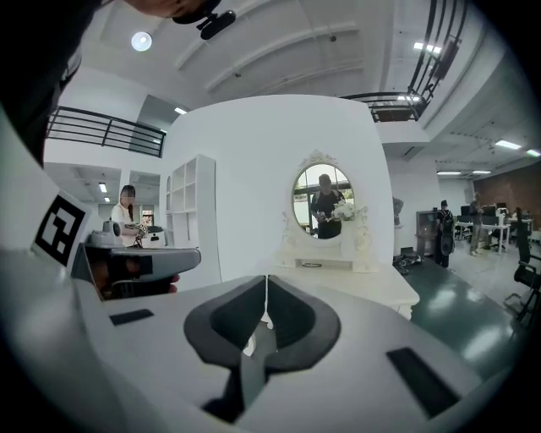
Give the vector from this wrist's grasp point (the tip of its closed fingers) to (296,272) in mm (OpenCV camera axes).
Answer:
(177, 305, 649)

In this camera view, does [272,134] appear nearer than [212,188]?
Yes

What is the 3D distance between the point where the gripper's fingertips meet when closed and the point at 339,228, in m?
0.81

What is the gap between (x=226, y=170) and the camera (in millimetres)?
1252

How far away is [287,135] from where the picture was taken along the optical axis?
91.0cm

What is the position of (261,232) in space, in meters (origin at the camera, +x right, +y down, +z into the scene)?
(-0.064, 0.134, 1.048)

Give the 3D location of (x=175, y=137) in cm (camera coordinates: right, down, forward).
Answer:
(-200.5, -168.0, 209.9)

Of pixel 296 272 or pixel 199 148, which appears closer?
pixel 296 272

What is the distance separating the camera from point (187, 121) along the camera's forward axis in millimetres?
1871

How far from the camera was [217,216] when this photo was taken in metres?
1.31

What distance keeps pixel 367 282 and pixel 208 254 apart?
4.572 feet

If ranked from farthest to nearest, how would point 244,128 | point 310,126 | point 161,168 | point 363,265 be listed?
point 161,168 → point 244,128 → point 310,126 → point 363,265

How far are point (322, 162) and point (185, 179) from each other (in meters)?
1.42

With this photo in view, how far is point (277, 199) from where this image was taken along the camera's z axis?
970mm

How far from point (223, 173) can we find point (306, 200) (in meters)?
0.91

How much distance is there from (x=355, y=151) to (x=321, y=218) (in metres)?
0.51

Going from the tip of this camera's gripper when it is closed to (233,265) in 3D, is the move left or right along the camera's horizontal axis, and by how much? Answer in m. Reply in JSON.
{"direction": "left", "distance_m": 0.348}

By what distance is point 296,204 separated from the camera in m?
0.91

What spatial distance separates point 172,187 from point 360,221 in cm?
209.8

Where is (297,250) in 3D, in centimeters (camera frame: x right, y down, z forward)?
(20.7, 25.2, 89.3)

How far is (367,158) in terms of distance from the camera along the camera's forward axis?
660mm

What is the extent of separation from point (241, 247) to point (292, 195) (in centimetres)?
66.6

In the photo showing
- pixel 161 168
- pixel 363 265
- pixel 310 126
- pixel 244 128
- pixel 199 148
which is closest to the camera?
pixel 363 265

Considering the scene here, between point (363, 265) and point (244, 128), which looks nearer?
point (363, 265)

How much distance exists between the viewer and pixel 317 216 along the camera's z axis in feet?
2.75

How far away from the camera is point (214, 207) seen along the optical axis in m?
1.34

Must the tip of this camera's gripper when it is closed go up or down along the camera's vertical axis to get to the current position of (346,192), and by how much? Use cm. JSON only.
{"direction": "up", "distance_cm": 20.5}
